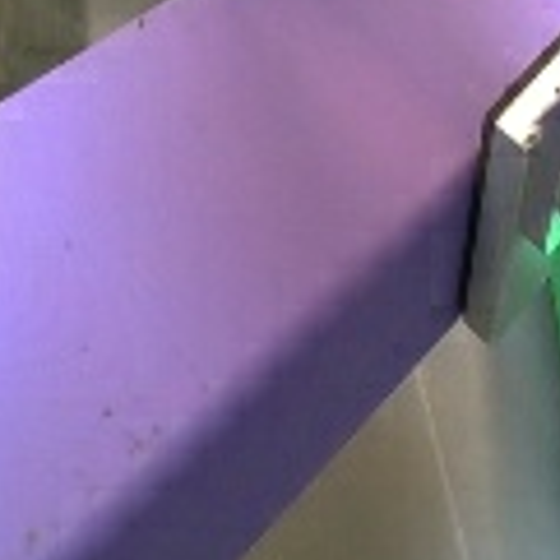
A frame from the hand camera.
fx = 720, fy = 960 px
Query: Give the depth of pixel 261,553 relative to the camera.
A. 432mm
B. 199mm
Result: B
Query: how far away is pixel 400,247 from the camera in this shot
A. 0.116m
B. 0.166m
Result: A
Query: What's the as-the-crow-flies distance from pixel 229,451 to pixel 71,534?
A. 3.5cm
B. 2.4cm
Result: B
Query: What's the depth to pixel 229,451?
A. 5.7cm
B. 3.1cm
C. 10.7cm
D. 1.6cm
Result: C
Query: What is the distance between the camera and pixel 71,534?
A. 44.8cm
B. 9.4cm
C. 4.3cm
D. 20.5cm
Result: B
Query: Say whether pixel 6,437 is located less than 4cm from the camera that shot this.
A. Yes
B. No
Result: B
